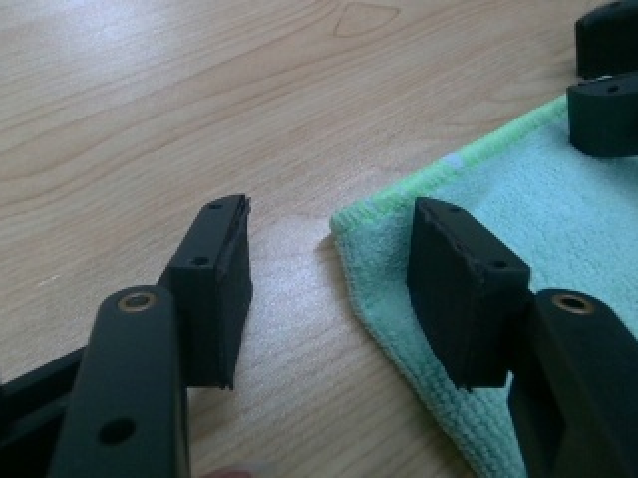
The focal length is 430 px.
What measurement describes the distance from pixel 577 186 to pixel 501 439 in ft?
0.245

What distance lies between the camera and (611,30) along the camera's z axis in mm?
148

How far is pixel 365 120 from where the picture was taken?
0.452ft

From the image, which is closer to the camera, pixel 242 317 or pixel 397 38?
pixel 242 317

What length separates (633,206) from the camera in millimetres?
123

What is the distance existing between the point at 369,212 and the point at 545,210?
0.050 meters

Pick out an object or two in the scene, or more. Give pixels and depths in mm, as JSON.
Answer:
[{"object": "cloth", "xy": [579, 230], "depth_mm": 116}]

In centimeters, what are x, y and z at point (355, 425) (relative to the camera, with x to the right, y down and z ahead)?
(0.8, 4.2, 9.8)

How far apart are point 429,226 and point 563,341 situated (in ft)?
0.113

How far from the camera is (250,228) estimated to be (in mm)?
115

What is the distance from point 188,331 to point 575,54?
177 millimetres

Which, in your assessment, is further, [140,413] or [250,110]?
[250,110]

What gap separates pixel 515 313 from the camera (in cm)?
7.5

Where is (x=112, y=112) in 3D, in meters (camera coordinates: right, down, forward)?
(-0.060, -0.037, 0.124)

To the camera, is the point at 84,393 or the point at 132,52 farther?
the point at 132,52

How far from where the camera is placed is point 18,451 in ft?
0.177

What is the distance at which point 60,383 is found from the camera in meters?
0.062

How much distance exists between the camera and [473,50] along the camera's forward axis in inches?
6.33
